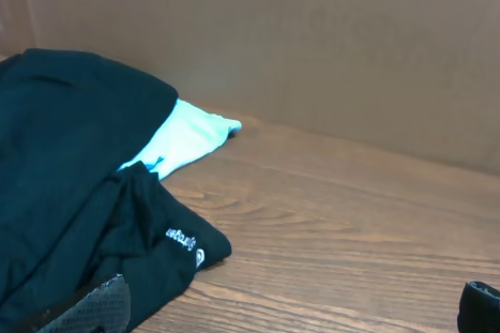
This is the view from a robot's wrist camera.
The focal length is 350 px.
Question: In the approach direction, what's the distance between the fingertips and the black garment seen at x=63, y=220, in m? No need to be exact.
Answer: 0.17 m

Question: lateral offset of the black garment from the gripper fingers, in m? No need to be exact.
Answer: 0.19 m left

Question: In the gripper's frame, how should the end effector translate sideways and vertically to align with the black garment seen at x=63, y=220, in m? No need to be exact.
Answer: 0.19 m left; 0.09 m down

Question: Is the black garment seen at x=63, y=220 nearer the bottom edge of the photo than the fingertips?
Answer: no

